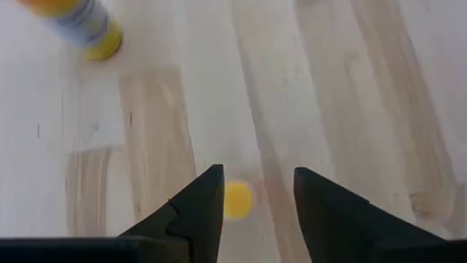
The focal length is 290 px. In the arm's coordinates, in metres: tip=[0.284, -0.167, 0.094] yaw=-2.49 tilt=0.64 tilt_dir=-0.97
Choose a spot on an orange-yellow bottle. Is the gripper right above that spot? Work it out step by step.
Orange-yellow bottle: pixel (64, 6)
Where the gripper would land: (244, 193)
Offset right in the image ≈ -0.098 m
Offset up in the image ≈ 0.090 m
Image right, in the arm's axes = (cos(yaw), sin(yaw)) = (cos(-2.49), sin(-2.49)) = (-0.795, -0.606)
Image up, in the arm's axes = (-sin(yaw), cos(yaw)) = (0.606, -0.795)
Move = offset right × image right + offset up × image up = -0.098 × (-0.795, -0.606) + 0.090 × (0.606, -0.795) = (0.132, -0.012) m
New position = tip + move = (0.284, -0.167) + (0.132, -0.012) = (0.416, -0.179) m
Distance to move = √(0.132² + (-0.012)²) = 0.133 m
Lined up (within 0.02 m)? 0.133 ≥ 0.02, so no
